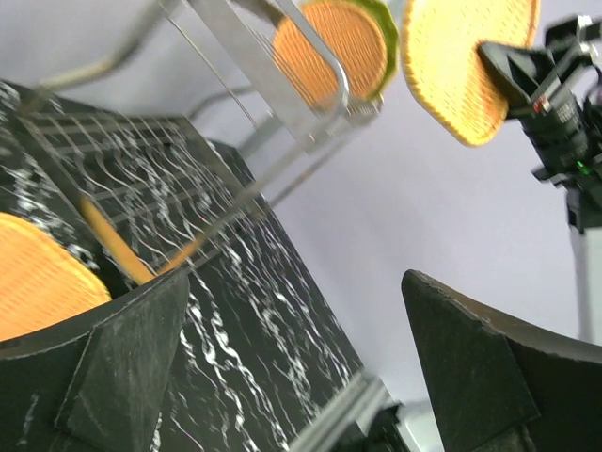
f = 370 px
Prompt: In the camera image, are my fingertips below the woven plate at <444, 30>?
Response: Yes

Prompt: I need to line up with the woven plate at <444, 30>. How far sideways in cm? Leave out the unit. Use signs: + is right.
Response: +13.1

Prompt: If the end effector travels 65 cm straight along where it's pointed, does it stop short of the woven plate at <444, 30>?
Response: No

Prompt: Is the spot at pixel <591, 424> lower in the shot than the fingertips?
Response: Yes

